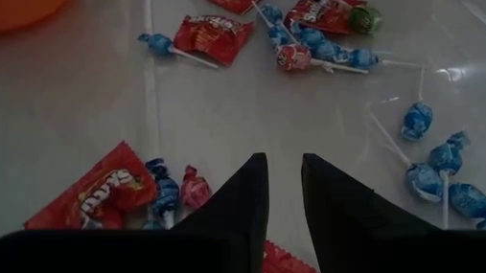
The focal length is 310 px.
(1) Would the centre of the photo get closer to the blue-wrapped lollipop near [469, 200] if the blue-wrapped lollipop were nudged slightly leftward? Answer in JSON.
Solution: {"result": "yes"}
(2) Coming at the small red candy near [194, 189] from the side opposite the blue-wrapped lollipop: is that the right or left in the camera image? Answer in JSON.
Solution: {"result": "left"}
